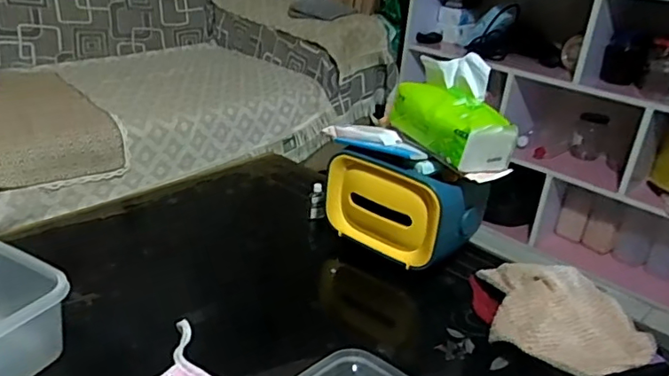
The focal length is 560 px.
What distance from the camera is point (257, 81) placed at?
1.854 m

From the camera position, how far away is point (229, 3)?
2.275 meters

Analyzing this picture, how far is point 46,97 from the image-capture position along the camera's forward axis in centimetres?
145.0

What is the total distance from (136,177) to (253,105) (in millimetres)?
437

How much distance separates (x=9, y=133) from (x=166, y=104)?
0.407 m

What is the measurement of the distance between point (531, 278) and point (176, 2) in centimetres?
193.7

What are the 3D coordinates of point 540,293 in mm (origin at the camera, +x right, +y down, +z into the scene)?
(246, 127, 673)

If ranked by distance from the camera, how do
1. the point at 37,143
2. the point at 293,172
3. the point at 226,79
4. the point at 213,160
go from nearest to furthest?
the point at 293,172
the point at 37,143
the point at 213,160
the point at 226,79

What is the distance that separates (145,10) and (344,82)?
0.812 m

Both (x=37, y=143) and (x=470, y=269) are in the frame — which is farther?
(x=37, y=143)

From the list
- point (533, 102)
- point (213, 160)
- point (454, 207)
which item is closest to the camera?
point (454, 207)

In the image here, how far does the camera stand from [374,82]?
7.028ft

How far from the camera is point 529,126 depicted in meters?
2.586

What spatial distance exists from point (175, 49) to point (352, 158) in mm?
1643

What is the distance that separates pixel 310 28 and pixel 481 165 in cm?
146.2

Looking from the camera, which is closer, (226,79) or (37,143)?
(37,143)

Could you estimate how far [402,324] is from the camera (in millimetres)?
762

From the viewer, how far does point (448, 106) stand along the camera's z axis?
0.696m

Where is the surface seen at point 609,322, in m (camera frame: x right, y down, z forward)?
(0.320, 0.156, 0.655)

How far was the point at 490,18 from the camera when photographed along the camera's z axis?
230.8cm

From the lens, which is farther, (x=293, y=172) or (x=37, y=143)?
(x=37, y=143)

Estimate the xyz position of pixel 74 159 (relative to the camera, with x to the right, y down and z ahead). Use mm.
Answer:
(-598, -66, 1271)

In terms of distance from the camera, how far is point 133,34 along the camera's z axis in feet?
6.735
